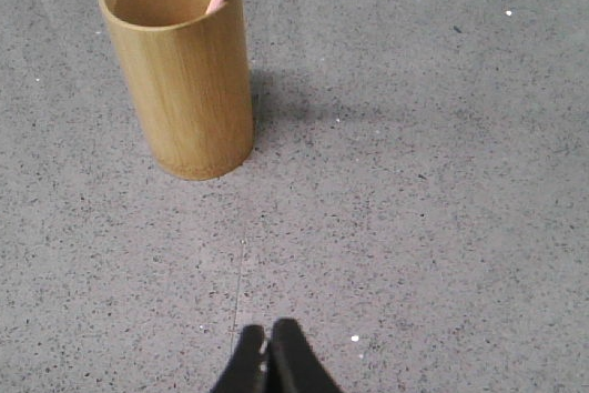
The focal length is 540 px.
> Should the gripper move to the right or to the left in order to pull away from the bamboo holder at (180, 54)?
right
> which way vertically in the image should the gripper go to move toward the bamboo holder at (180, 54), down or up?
up
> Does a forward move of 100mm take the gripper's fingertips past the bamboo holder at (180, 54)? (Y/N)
N
